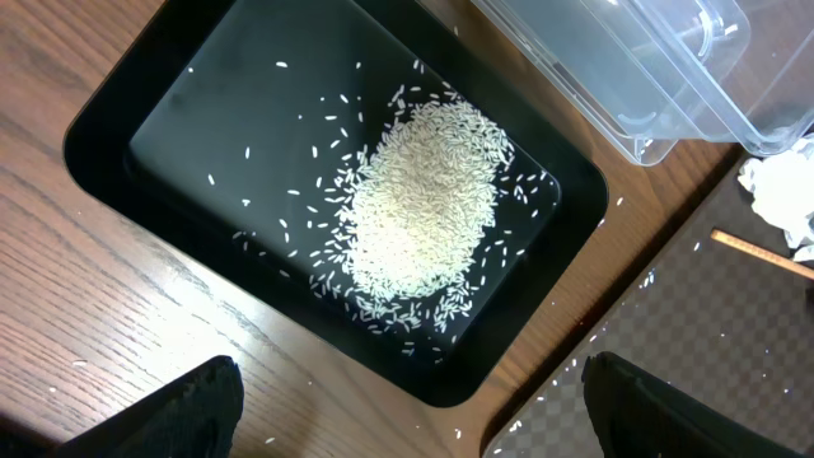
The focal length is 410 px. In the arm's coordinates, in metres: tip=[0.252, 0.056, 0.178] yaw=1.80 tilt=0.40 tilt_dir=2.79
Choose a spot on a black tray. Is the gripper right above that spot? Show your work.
Black tray: pixel (196, 99)
Going straight down, the gripper lands at: (344, 246)
Gap right in the image ≈ -0.088 m
Gap up in the image ≈ 0.091 m
Image right, in the arm's axes = (cos(yaw), sin(yaw)) = (cos(1.80), sin(1.80)) = (-0.227, 0.974)
Image up, in the arm's axes = (-sin(yaw), cos(yaw)) = (-0.974, -0.227)
Move = gap right × image right + gap up × image up = -0.088 × (-0.227, 0.974) + 0.091 × (-0.974, -0.227) = (-0.069, -0.106) m
Goal = tip + move = (0.252, 0.056) + (-0.069, -0.106) = (0.183, -0.050) m
Length of the move = √((-0.069)² + (-0.106)²) = 0.126 m
Lined up (within 0.02 m)? 0.126 ≥ 0.02, so no
